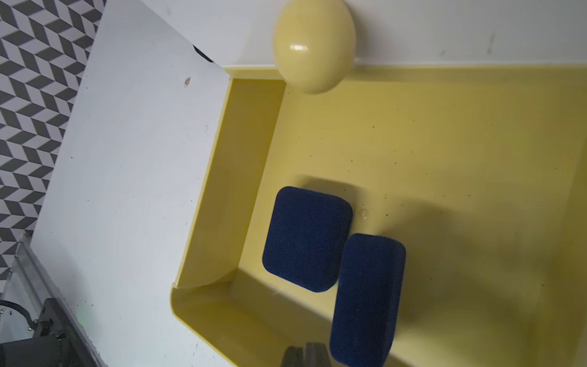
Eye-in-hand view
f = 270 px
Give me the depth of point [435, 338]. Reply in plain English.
Point [435, 338] appears at a camera distance of 0.141 m.
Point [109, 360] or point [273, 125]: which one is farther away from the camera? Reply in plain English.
Comparing how far point [109, 360] and point [273, 125] are from the camera, the farther is point [109, 360].
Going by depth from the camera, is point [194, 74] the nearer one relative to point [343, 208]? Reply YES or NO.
NO
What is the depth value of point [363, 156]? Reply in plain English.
The distance between the camera and point [363, 156] comes out to 0.181 m.
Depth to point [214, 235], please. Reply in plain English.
Looking through the camera, point [214, 235] is about 0.189 m away.
